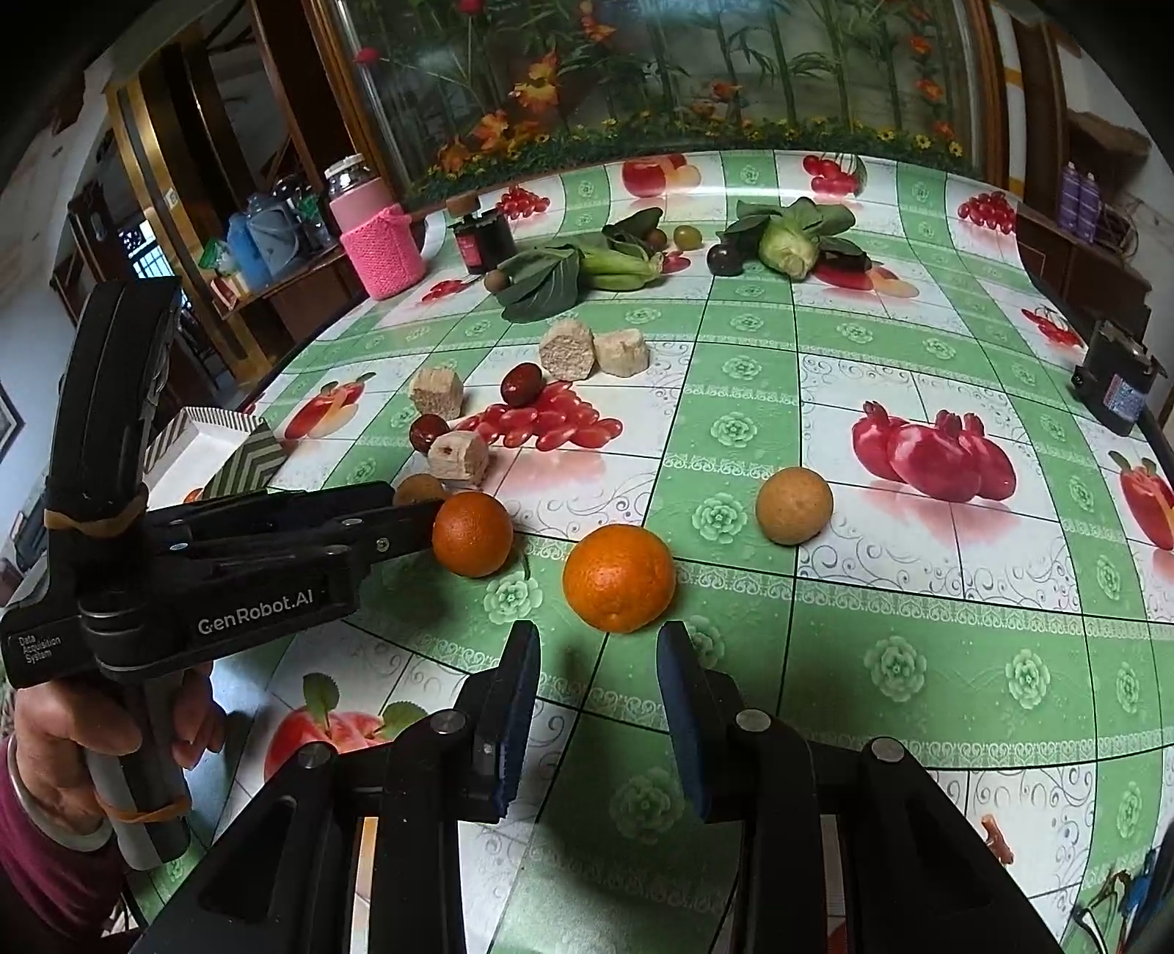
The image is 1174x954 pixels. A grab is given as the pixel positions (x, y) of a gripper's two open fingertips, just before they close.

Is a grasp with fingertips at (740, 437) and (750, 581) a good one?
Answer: No

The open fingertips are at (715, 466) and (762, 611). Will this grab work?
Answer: No

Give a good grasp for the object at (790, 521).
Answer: [[728, 558], [825, 473]]

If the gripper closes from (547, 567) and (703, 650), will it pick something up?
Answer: Yes

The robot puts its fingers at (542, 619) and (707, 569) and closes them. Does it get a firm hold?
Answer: Yes

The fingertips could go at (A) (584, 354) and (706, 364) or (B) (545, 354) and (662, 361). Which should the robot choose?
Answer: B

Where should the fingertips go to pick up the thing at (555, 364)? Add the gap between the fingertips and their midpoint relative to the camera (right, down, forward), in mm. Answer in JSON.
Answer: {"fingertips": [[596, 330], [621, 390]], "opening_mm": 70, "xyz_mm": [9, -90, 234]}

